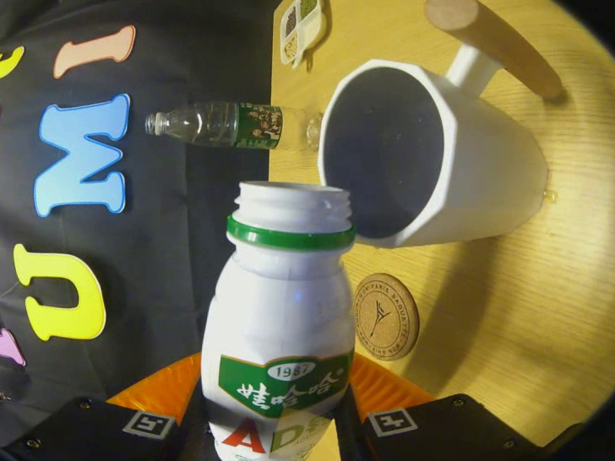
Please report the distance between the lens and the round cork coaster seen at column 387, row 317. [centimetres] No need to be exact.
23 cm
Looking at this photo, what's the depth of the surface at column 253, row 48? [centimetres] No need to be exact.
63 cm
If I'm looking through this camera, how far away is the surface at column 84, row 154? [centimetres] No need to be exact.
49 cm
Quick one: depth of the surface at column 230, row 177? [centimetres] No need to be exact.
65 cm
